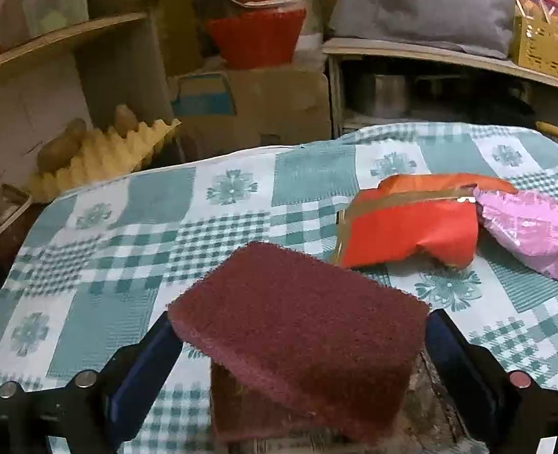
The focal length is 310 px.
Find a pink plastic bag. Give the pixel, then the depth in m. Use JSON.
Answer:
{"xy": [532, 236], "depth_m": 0.159}

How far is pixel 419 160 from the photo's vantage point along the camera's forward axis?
0.30 m

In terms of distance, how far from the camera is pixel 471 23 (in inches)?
20.81

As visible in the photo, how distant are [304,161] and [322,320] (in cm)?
22.5

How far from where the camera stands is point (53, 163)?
20.56 inches

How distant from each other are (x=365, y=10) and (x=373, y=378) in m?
0.90

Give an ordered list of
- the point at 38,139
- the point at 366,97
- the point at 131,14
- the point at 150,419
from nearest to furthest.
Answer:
the point at 150,419 → the point at 131,14 → the point at 38,139 → the point at 366,97

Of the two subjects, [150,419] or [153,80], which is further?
[153,80]

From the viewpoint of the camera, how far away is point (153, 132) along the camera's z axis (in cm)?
61.6

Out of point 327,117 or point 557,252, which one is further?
point 327,117

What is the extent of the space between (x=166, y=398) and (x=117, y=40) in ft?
2.36

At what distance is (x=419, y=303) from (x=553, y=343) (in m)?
0.12

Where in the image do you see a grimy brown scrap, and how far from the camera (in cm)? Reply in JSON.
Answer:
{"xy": [343, 445], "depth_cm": 10.8}

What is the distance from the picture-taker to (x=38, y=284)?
228mm

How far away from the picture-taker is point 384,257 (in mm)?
182

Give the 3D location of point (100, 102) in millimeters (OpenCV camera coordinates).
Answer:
(-461, -313, 666)

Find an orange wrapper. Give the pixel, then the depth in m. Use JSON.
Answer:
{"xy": [409, 231], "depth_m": 0.174}

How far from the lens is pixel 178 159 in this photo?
72.1 centimetres

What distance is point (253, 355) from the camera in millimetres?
91

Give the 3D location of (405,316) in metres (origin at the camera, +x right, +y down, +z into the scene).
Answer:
(0.047, 0.033, 0.108)
